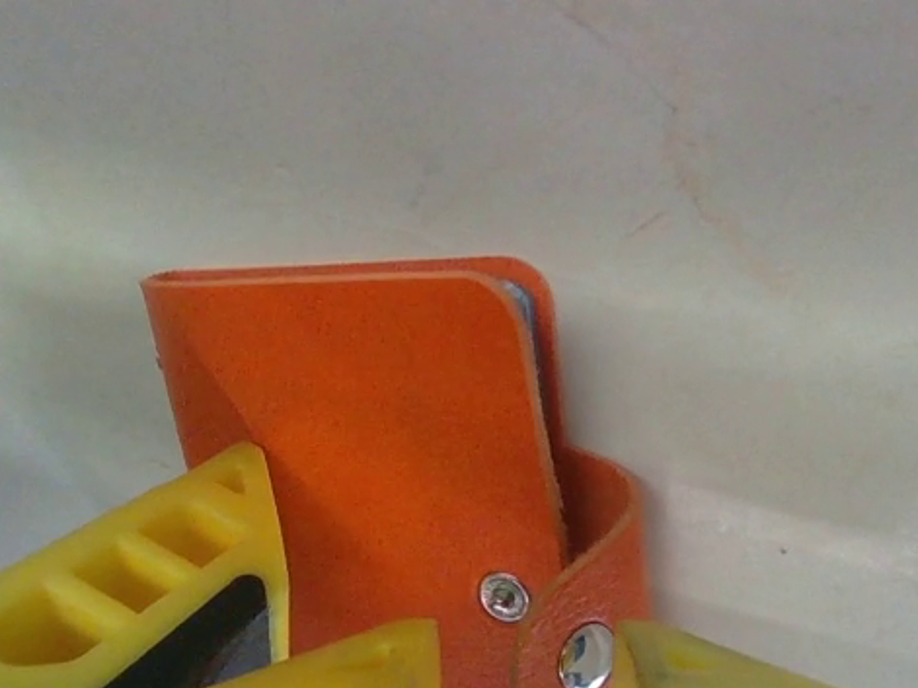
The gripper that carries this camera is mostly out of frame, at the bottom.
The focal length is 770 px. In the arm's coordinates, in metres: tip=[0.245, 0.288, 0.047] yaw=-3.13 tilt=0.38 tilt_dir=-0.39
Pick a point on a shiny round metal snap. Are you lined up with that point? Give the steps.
Shiny round metal snap: at (585, 665)
Spot straight below the gripper: (551, 610)
Gap right in the picture ≈ 0.004 m
Gap up in the picture ≈ -0.011 m
Picture right, in the arm's axes = (cos(yaw), sin(yaw)) = (cos(-3.13), sin(-3.13)) = (-1.000, -0.012)
Picture up, in the arm's axes = (-sin(yaw), cos(yaw)) = (0.012, -1.000)
Move = gap right × picture right + gap up × picture up = 0.004 × (-1.000, -0.012) + (-0.011) × (0.012, -1.000) = (-0.004, 0.011) m
New position = tip + move = (0.245, 0.288) + (-0.004, 0.011) = (0.241, 0.299) m
Length of the move = √((-0.004)² + 0.011²) = 0.012 m
Lined up (within 0.02 m)? 0.012 < 0.02, so yes
